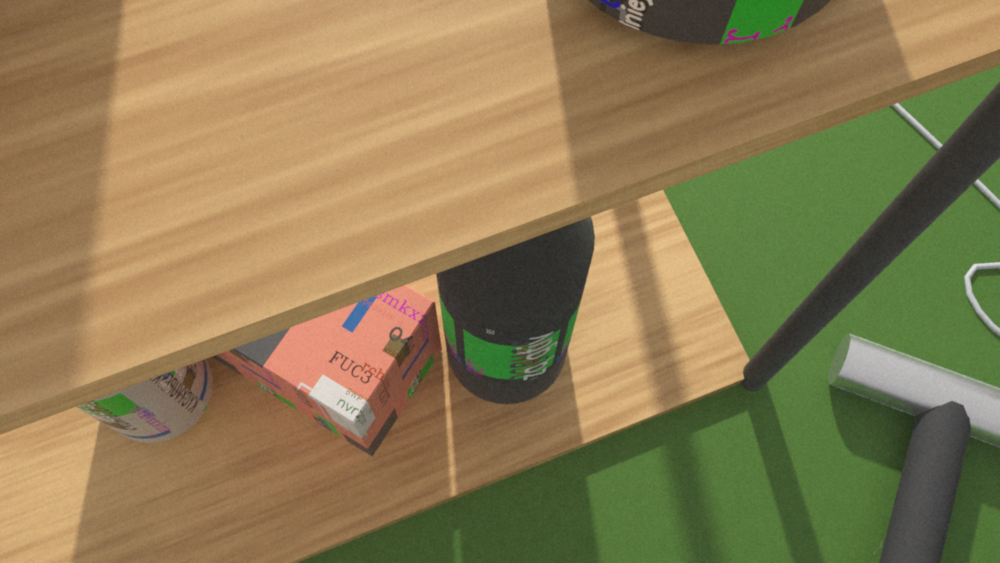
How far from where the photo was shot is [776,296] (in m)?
0.515

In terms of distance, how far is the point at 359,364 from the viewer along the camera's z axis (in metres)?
0.415

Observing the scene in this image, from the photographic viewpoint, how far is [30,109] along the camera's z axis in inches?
7.95

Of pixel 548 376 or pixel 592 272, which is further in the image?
pixel 592 272

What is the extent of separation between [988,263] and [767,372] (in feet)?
0.495

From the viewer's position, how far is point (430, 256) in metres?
0.192

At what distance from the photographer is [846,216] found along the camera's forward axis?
53.2 cm

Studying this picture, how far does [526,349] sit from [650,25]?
21.5 centimetres

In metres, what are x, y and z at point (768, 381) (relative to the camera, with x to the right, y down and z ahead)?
(0.130, 0.048, 0.482)

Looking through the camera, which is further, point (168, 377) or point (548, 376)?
point (548, 376)

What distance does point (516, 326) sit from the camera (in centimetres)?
36.9

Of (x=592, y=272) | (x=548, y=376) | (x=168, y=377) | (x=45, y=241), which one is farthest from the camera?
(x=592, y=272)

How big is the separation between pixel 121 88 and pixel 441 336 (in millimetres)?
304

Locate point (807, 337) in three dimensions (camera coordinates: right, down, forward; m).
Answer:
(0.128, 0.023, 0.413)

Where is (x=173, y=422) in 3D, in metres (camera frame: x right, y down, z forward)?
(-0.149, 0.065, 0.454)

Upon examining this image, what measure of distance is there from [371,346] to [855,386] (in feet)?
0.775

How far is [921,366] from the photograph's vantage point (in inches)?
18.79

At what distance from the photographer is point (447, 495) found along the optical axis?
469 millimetres

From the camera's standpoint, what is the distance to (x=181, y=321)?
0.187m

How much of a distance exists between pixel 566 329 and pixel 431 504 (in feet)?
0.395

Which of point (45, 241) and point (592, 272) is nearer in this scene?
point (45, 241)

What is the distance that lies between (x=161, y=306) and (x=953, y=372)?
41.0 centimetres

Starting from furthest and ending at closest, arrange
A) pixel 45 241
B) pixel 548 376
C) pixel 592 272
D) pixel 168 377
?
pixel 592 272 > pixel 548 376 > pixel 168 377 > pixel 45 241
